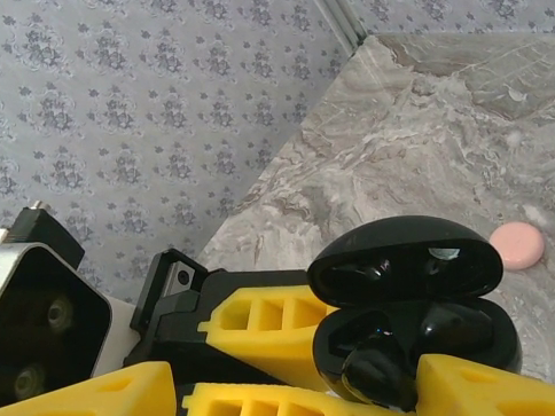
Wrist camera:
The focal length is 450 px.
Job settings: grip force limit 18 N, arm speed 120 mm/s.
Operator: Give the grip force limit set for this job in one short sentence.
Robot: The grip force limit is 18 N.
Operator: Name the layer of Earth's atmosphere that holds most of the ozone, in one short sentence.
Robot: Most of the ozone is in the stratosphere.
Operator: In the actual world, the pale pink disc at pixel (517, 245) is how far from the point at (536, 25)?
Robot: 0.357 m
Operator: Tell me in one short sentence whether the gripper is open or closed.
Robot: The gripper is open, with its yellow fingers apart.
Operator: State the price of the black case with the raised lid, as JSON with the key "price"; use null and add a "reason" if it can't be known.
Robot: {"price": null, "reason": "The photo doesn't show what the case cost, so I can't tell."}
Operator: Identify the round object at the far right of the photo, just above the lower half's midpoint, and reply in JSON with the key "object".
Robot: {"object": "a smooth, round pink disc"}
